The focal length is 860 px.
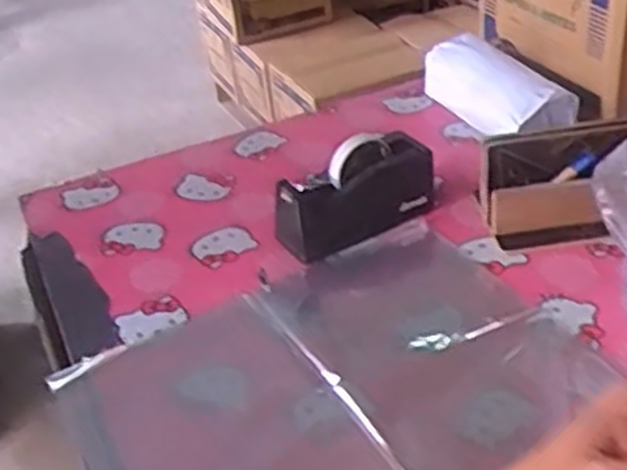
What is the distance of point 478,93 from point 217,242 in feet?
1.696

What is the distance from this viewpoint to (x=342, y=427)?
33.13 inches

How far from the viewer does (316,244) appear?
108.4 cm

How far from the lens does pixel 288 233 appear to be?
108.8 cm

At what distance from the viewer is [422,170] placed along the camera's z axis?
1.108m

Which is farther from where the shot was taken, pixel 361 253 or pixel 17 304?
pixel 17 304

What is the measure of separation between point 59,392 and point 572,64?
87.8cm

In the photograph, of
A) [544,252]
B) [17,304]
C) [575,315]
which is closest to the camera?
[575,315]

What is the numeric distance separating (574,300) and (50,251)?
68.6cm

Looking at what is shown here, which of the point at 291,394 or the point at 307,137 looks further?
the point at 307,137

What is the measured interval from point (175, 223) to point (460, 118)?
483mm

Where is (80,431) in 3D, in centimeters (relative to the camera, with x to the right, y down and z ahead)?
(-24.3, 20.5, 92.2)

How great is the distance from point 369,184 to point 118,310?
0.342 m

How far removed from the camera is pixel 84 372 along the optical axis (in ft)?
3.053

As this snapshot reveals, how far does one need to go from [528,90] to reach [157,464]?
2.295 ft

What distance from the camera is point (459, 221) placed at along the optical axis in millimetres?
1152

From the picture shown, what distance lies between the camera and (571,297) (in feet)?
3.225

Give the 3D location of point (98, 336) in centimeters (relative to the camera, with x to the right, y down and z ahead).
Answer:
(-24.3, 11.4, 99.5)

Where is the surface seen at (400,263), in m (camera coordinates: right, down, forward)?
(0.113, 0.036, 1.112)

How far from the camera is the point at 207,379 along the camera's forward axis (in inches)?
36.33

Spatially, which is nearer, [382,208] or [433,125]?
[382,208]

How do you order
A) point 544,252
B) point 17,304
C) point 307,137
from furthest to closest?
point 17,304
point 307,137
point 544,252

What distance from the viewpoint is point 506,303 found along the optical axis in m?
1.020
